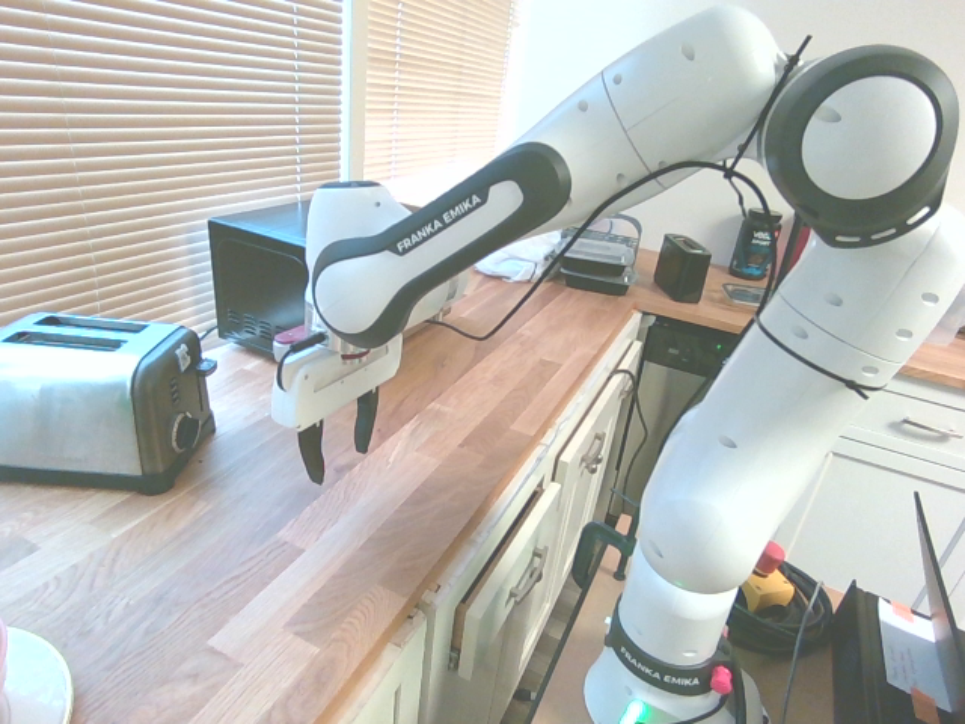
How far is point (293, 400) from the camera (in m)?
0.623
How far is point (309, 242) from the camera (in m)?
0.625
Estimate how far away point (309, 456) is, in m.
0.704
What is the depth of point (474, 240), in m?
0.479
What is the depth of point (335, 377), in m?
0.678
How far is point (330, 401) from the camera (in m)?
0.679
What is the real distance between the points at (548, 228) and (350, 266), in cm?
17.0
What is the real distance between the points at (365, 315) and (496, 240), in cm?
13.2
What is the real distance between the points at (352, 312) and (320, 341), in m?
0.149
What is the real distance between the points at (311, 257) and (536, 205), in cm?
27.7
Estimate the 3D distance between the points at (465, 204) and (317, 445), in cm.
35.8
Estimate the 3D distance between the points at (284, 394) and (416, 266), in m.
0.230
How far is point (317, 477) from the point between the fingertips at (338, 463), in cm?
5.0
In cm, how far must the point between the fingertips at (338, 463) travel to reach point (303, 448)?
7.3
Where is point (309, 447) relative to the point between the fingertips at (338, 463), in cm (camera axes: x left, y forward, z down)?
1.7, -7.0, -3.1
